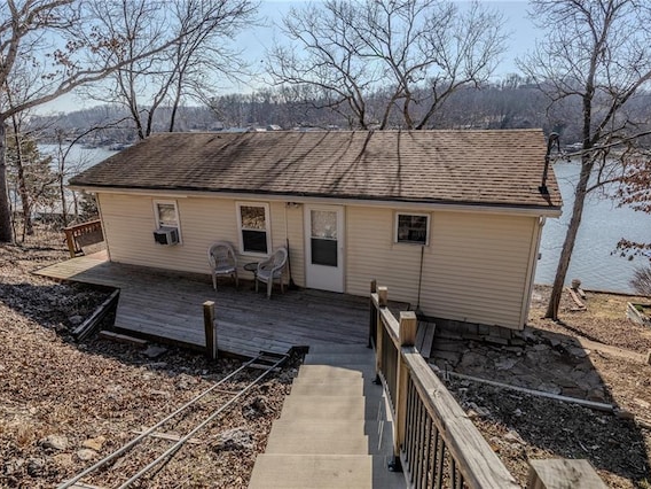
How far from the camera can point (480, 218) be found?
681 centimetres

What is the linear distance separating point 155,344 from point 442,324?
518 cm

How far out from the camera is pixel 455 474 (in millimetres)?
1619

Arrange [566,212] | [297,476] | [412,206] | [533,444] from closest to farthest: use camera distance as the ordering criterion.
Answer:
[297,476] → [533,444] → [412,206] → [566,212]

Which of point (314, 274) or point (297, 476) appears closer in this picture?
point (297, 476)

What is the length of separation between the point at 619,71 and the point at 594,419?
898cm

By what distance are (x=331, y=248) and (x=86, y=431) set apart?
501 centimetres

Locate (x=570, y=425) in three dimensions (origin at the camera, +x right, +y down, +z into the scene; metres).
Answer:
(3.07, 2.26, 4.92)

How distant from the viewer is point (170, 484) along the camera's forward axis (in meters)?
3.30

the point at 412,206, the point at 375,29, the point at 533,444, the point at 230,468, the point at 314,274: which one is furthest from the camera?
the point at 375,29

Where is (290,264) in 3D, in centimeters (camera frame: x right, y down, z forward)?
(-73, 42, 838)

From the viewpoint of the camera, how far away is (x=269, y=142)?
404 inches

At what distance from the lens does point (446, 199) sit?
676cm

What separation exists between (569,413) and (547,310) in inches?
250

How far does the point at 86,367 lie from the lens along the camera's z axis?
223 inches

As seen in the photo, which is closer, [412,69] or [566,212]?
[412,69]

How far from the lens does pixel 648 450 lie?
14.9 ft

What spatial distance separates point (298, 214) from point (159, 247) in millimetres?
3722

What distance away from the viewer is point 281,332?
6779 millimetres

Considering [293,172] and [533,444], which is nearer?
[533,444]

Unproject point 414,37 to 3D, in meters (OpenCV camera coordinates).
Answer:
(3.96, -9.20, 17.59)

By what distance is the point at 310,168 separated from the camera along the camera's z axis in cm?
851

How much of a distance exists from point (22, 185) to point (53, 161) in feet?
22.1
